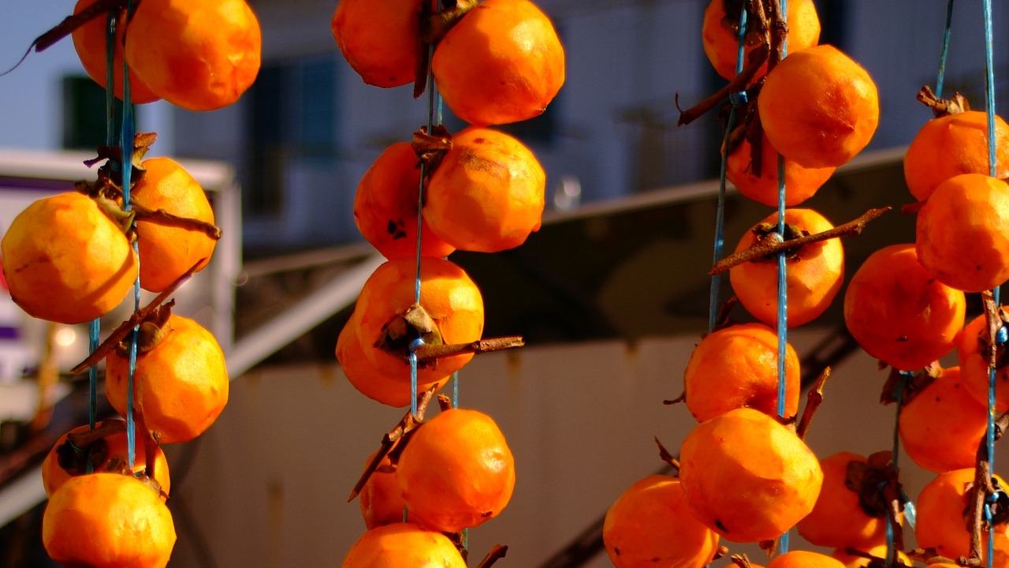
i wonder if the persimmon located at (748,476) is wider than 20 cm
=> No.
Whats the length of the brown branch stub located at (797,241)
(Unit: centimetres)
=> 9.7 cm.
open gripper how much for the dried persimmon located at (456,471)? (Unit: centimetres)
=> 6.1 cm.
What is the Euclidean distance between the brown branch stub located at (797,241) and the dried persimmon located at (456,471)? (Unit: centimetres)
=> 20.8 cm.
